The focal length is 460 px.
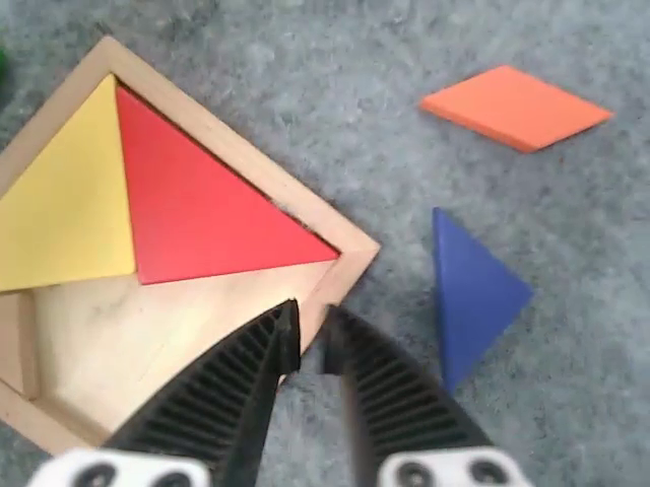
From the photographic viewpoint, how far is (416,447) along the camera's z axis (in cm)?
8.1

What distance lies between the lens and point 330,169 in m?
0.179

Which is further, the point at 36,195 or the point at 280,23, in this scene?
the point at 280,23

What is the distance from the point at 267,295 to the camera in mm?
172

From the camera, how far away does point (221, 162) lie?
169 millimetres

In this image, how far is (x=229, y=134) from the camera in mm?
169

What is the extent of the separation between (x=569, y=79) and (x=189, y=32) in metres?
0.154

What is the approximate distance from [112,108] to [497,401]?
18.0 cm

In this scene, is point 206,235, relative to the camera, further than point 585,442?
No

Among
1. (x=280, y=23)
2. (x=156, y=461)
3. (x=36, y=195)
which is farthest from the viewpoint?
(x=280, y=23)

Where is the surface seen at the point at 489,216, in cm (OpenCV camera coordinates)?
(6.7, -0.9, 18.4)

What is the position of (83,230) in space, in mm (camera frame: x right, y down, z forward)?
(-81, -3, 158)

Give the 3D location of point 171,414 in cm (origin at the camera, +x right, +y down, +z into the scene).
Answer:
(-2.8, 3.3, 8.7)

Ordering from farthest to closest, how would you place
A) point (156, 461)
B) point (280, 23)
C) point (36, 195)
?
1. point (280, 23)
2. point (36, 195)
3. point (156, 461)

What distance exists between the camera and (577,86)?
0.629 feet

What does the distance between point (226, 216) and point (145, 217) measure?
28 mm

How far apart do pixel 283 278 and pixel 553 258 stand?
0.355ft

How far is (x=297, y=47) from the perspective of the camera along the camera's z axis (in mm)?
180

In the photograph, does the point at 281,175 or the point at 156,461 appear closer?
the point at 156,461

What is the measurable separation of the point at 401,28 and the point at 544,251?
0.106 m

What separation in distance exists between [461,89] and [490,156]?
0.029m

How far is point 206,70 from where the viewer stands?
0.176 m

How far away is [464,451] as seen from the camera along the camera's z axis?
0.254 feet
